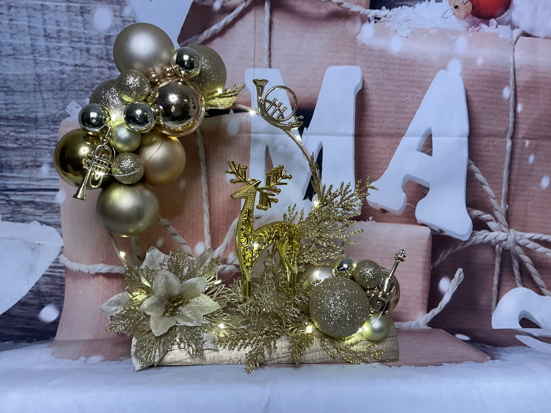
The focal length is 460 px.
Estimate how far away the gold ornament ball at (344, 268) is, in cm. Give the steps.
Edges: (344, 254), (337, 276)
Actual size ≈ 2.7 cm
Size in pixels = √((344 − 337)² + (276 − 254)²) = 23 px
Distance from the camera = focal length × actual size / size in pixels = 460 × 2.7 / 23 = 54.0 cm
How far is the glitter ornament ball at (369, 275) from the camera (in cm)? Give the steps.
Edges: (353, 274), (381, 274)
Actual size ≈ 3.1 cm
Size in pixels = 381 − 353 = 28 px
Distance from the camera = focal length × actual size / size in pixels = 460 × 3.1 / 28 = 50.9 cm
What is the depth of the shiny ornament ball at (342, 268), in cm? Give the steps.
Edges: (344, 254), (336, 276)
Actual size ≈ 2.7 cm
Size in pixels = √((344 − 336)² + (276 − 254)²) = 23 px
Distance from the camera = focal length × actual size / size in pixels = 460 × 2.7 / 23 = 54.0 cm
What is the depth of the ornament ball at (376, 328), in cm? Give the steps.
Edges: (375, 313), (375, 341)
Actual size ≈ 2.9 cm
Size in pixels = 341 − 313 = 28 px
Distance from the camera = focal length × actual size / size in pixels = 460 × 2.9 / 28 = 47.6 cm
